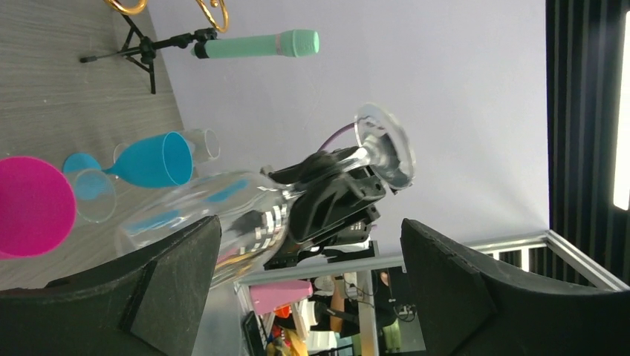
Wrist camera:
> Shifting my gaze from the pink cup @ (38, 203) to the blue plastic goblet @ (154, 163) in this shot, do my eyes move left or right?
Right.
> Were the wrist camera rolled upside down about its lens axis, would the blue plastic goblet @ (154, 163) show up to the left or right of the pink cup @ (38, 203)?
Left.
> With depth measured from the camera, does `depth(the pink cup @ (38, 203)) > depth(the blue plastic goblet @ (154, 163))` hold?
No.
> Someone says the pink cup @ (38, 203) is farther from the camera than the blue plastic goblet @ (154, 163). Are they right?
No.
